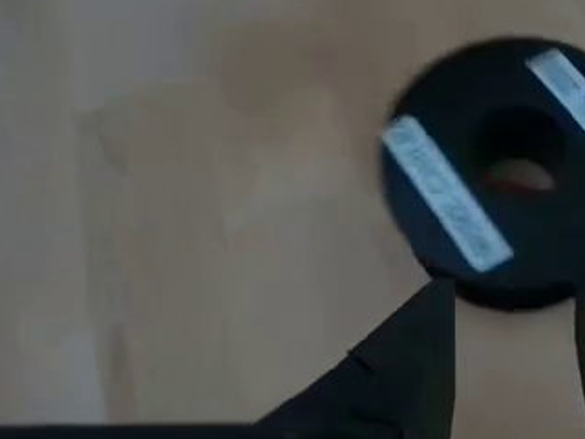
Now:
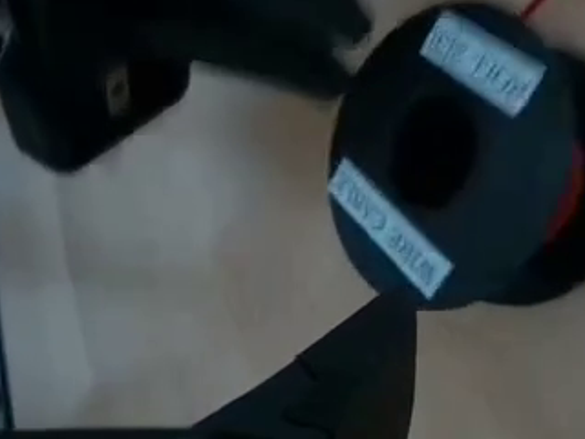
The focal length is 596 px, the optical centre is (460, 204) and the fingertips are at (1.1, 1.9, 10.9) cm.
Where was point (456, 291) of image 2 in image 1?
[509, 275]
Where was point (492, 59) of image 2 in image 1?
out of view
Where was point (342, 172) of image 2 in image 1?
[408, 128]
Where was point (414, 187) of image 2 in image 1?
[482, 172]
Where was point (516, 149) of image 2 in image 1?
out of view
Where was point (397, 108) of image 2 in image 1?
[491, 101]
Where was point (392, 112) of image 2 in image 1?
[483, 102]
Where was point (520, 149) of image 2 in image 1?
out of view
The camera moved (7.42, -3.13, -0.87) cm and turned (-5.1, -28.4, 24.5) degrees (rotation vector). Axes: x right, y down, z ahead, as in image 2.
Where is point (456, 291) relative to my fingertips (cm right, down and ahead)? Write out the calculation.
In image 1: (509, 275)
Lens distortion: small
With the camera's turn undone = (509, 275) rotated by (5.1, 28.4, -24.5) degrees = (857, 127)
Disparity in x = 857 - 456 = 401 px
Pixels from centre = 857 - 460 = 397 px
Depth = (focal length * move right - pixels from centre * move ahead) / disparity = (596 * 7.42 - 397 * (-0.87)) / 401 = (4422.32 - (-345.39)) / 401 = 4767.71 / 401 = 11.9 cm
Right of the camera = (x - centre x) * depth / focal length = (456 - 460) * 11.9 / 596 = -0.1 cm
Down from the camera = (y - centre y) * depth / focal length = (291 - 204) * 11.9 / 596 = 1.7 cm
From the fingertips = (right, down, depth) - fingertips = (-0.1, 1.7, 11.9) - (1.1, 1.9, 10.9) = (-1.2, -0.2, 1.0) cm
Between the fingers? maybe
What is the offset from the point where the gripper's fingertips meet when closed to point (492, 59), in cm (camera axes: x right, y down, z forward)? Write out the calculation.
In image 1: out of view, so can't triangulate
Estimated depth: about 11.8 cm
Right of the camera = (x - centre x) * depth / focal length = (492 - 460) * 11.8 / 596 = 0.6 cm
Down from the camera = (y - centre y) * depth / focal length = (59 - 204) * 11.8 / 596 = -2.9 cm
From the fingertips = (right, down, depth) - fingertips = (0.6, -2.9, 11.8) - (1.1, 1.9, 10.9) = (-0.5, -4.8, 0.9) cm
Between the fingers? no
